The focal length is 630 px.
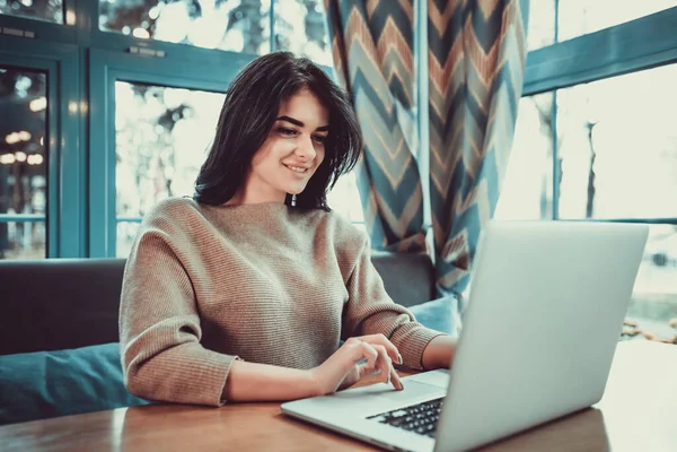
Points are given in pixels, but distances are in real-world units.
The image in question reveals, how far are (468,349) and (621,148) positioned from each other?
160 centimetres

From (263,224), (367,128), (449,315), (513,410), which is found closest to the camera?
(513,410)

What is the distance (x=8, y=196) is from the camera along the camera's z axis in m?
1.91

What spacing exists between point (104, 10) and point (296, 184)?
3.53 ft

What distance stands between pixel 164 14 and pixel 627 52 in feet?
4.88

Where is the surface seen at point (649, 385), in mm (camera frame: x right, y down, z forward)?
(516, 265, 1043)

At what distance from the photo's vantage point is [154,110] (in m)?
2.14

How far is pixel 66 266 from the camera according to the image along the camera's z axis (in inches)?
58.8

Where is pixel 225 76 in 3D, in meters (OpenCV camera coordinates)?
(-0.40, -0.53, 2.21)

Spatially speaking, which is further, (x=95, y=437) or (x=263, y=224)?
(x=263, y=224)

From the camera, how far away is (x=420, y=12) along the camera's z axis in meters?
2.48

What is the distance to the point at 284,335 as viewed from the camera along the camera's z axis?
1257mm

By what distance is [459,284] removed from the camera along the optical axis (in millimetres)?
2148

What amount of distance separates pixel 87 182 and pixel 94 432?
4.46 ft

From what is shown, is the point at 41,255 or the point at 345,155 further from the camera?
the point at 41,255

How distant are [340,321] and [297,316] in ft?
0.42

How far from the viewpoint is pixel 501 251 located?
1.94ft

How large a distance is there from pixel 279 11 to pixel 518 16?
2.84 ft

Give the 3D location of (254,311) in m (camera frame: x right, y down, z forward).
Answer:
(-0.16, 0.16, 1.21)

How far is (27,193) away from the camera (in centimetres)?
193

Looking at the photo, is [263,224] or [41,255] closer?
[263,224]

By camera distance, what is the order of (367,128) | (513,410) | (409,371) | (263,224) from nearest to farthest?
(513,410)
(409,371)
(263,224)
(367,128)

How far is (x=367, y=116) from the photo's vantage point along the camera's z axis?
7.38 ft
